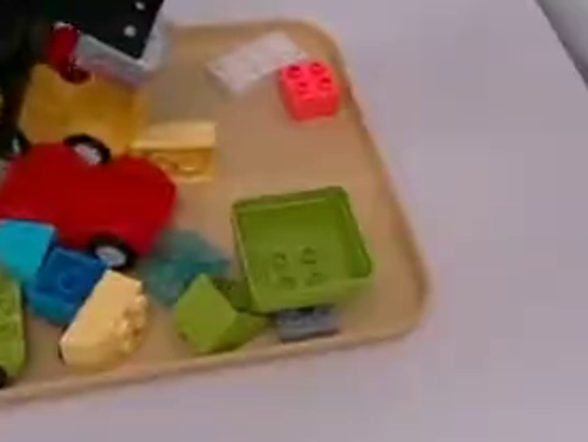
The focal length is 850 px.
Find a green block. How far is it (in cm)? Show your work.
Position in the image: (211, 322)
Endpoints: (181, 299), (244, 344)
Size in pixels = √((244 − 181)² + (344 − 299)²) = 77 px
Actual size ≈ 4.0 cm
Distance from the camera = focal length × actual size / size in pixels = 850 × 4.0 / 77 = 44.2 cm
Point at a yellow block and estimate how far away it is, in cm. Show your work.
Position in the image: (106, 333)
Endpoints: (81, 368), (138, 282)
Size in pixels = √((138 − 81)² + (368 − 282)²) = 103 px
Actual size ≈ 5.1 cm
Distance from the camera = focal length × actual size / size in pixels = 850 × 5.1 / 103 = 42.1 cm
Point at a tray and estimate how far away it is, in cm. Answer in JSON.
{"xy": [271, 153], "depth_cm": 52.8}
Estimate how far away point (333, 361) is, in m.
0.446
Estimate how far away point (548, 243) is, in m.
0.508
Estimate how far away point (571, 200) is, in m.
0.533
